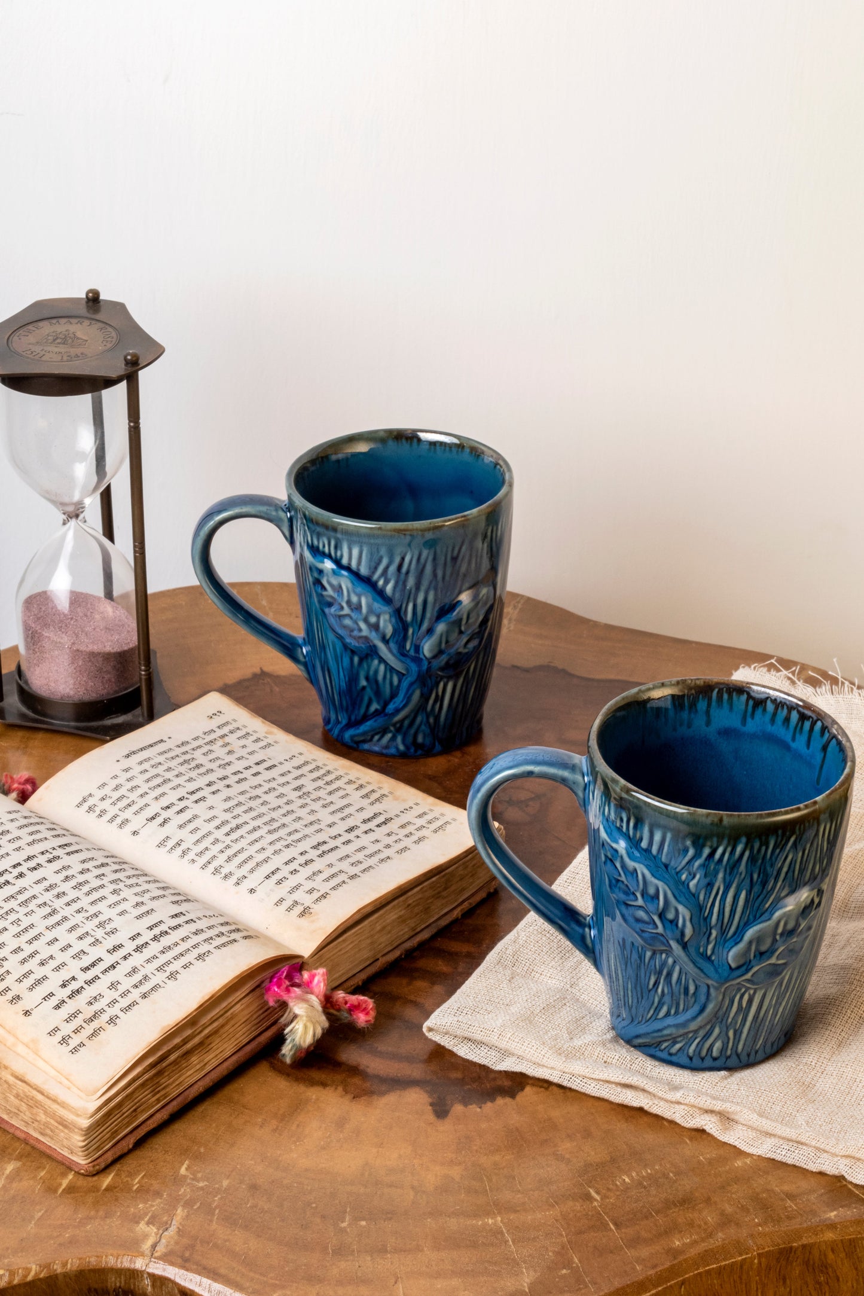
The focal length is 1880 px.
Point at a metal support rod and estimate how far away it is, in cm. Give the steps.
Position in the image: (139, 551)
Edge pixels: (136, 357), (146, 719)
Span in the image = √((146 - 136)² + (719 - 357)²) = 362 px
Physical span ≈ 13.5 cm
Depth = focal length × physical span / span in the image = 1880 × 13.5 / 362 = 70.1 cm
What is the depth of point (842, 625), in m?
0.922
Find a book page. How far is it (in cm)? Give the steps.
Position in the image: (254, 818)
Edge pixels: (56, 775), (468, 849)
Span in the image = √((468 - 56)² + (849 - 775)²) = 419 px
Physical span ≈ 14.2 cm
Depth = focal length × physical span / span in the image = 1880 × 14.2 / 419 = 63.7 cm
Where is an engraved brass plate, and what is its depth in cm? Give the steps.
Position in the image: (64, 338)
Edge pixels: (9, 342), (119, 336)
Span in the image = √((119 - 9)² + (342 - 336)²) = 110 px
Physical span ≈ 4.0 cm
Depth = focal length × physical span / span in the image = 1880 × 4.0 / 110 = 68.4 cm
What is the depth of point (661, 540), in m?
0.924
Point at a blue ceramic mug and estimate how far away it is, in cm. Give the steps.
Position in the image: (693, 862)
Edge pixels: (686, 679), (705, 1068)
Span in the image = √((705 - 686)² + (1068 - 679)²) = 389 px
Physical span ≈ 11.1 cm
Depth = focal length × physical span / span in the image = 1880 × 11.1 / 389 = 53.6 cm
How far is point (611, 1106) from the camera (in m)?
0.545
